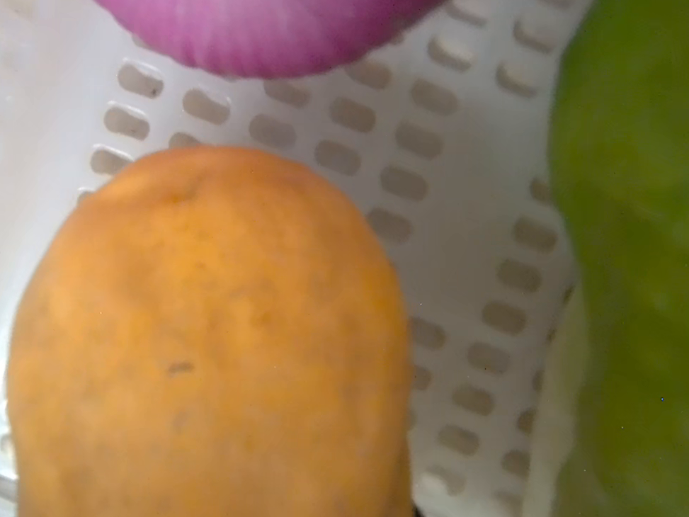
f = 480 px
**Distance of the surface at 462,234 from the lens?**
12.5 cm.

**Distance of the surface at 440,386 from the lens?**
13.0 cm.

**Distance of the surface at 386,207 from the lens?**
11.9 cm.

**Distance of the surface at 522,389 from the lens?**
13.4 cm.

**Distance of the surface at 33,309 from the lens?**
6.1 cm.

**Distance of the surface at 115,500 from the lens?**
5.6 cm.

